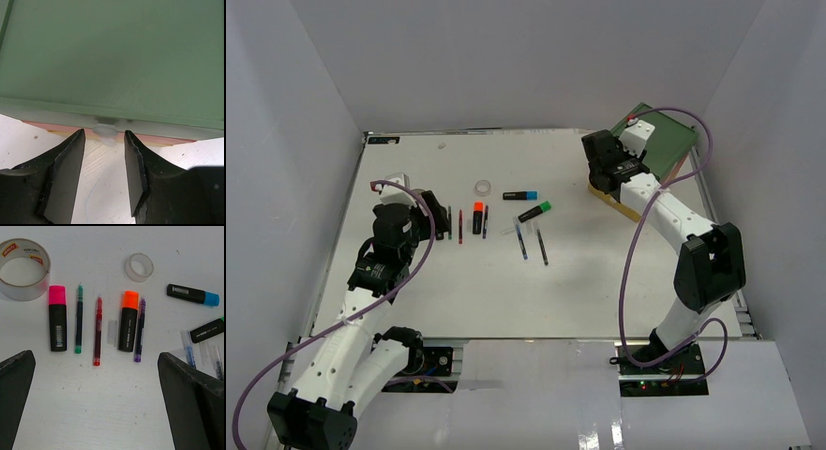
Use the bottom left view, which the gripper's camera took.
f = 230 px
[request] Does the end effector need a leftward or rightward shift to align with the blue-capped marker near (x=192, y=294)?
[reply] right
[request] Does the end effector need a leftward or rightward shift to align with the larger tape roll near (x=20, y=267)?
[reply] left
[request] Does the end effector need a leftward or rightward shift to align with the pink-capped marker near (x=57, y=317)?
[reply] left
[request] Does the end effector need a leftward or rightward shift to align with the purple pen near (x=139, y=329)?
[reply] right
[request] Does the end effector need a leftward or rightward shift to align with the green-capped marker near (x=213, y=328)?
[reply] right
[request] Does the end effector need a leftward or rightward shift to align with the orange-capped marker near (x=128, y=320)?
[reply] right
